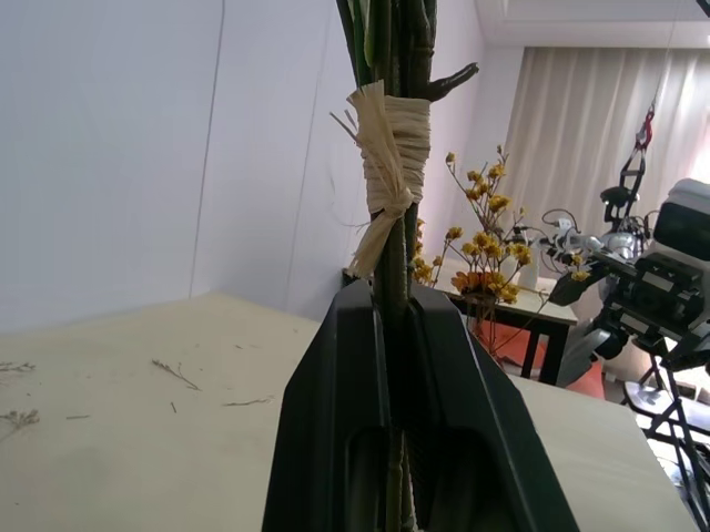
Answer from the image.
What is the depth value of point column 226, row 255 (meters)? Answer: 0.885 m
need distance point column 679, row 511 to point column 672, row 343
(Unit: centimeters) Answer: 25.8 cm
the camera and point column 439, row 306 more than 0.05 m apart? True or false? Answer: True
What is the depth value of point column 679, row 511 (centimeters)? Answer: 42.6 cm
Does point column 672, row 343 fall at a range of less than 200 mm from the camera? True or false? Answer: False
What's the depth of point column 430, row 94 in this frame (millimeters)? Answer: 83 mm
